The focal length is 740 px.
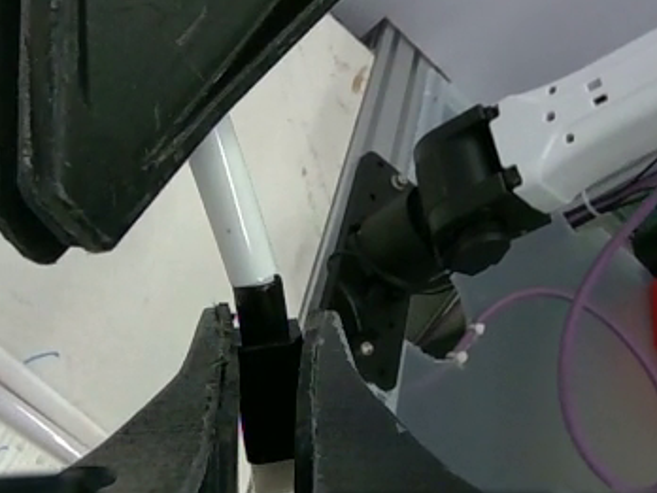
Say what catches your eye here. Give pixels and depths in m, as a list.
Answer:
- black pen cap [270,374]: 0.131 m
- pen barrel [233,197]: 0.131 m

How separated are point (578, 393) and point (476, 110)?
0.340 m

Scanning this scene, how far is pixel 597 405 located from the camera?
69.1 cm

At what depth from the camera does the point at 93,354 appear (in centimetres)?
38.4

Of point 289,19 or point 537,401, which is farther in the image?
point 537,401

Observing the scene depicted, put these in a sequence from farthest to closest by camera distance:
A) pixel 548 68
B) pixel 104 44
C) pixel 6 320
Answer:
pixel 548 68 > pixel 6 320 > pixel 104 44

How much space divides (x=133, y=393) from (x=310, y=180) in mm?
231

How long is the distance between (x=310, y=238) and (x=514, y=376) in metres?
0.220

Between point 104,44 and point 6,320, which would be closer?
point 104,44

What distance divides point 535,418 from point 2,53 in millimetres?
587

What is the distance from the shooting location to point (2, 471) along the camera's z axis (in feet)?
1.089

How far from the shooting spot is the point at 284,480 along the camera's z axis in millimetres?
133

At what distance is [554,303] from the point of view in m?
0.717

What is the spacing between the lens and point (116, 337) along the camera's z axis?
39.7cm

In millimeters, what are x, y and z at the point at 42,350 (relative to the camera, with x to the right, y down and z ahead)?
(-141, 51, 367)

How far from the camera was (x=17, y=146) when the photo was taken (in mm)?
90

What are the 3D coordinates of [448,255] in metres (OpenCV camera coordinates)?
(0.077, 0.006, 0.474)

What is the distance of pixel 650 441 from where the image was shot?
731 mm
